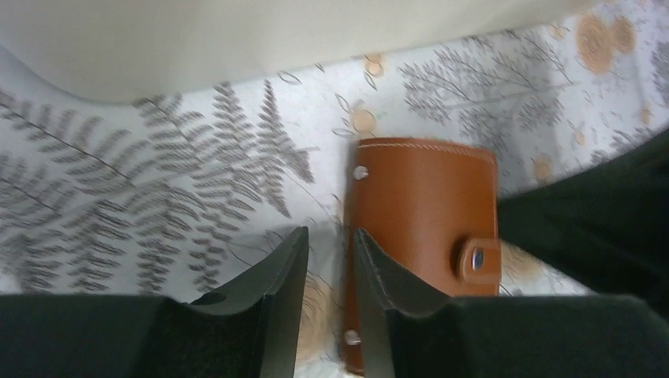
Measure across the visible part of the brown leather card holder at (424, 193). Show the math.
Actual span ≈ 7.1 cm
Edges: (349, 216), (495, 216)
Apparent span = 495 - 349 = 146 px
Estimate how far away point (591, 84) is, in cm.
24.6
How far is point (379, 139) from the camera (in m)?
0.15
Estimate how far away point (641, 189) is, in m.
0.14
